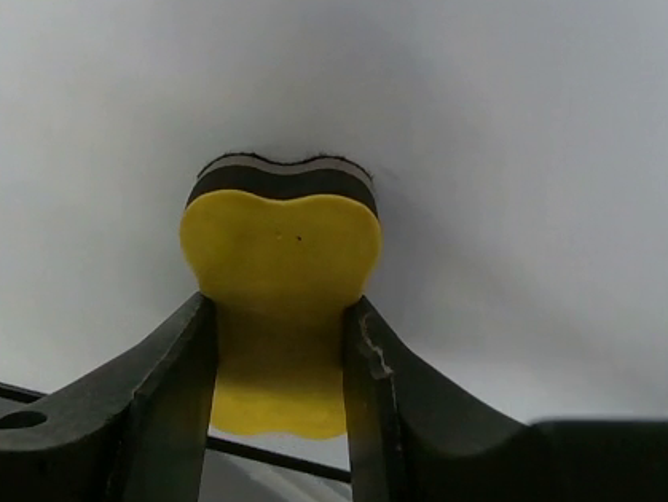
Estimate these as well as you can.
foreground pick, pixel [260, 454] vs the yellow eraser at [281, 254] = The yellow eraser at [281, 254]
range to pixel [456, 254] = 17.9 cm
